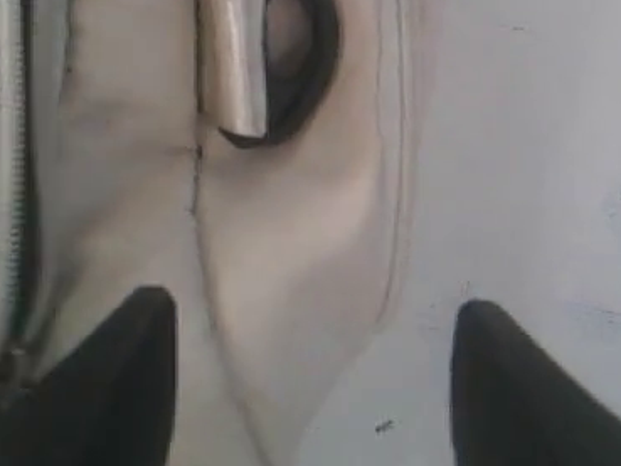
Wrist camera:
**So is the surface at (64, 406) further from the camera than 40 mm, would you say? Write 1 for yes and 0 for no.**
1

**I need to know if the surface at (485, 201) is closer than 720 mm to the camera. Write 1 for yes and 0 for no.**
1

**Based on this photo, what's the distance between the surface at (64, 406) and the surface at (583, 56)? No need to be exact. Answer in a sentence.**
They're about 337 mm apart.

